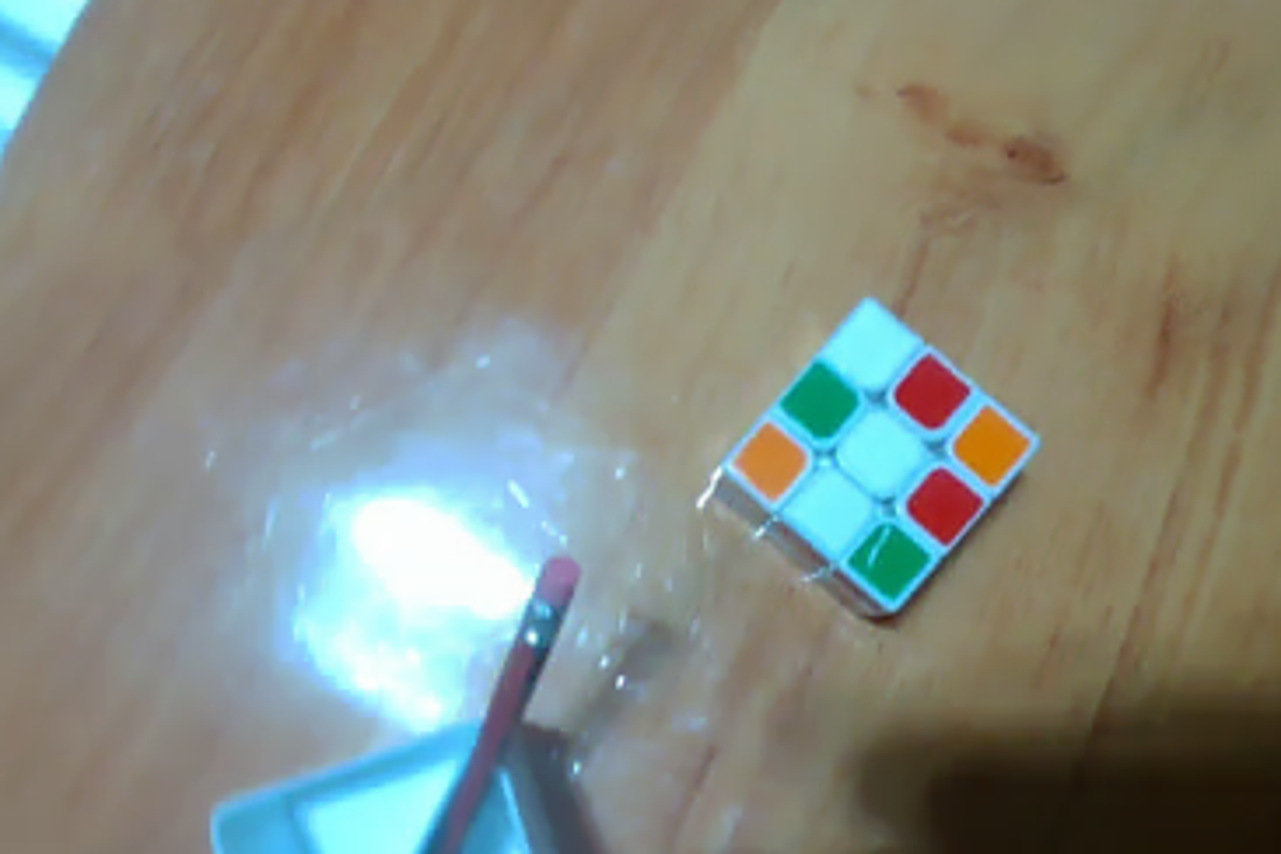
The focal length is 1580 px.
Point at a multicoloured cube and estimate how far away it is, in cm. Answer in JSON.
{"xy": [883, 453], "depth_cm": 37.7}
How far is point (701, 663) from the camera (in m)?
0.43
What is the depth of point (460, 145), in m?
0.43
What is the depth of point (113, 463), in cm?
43.0
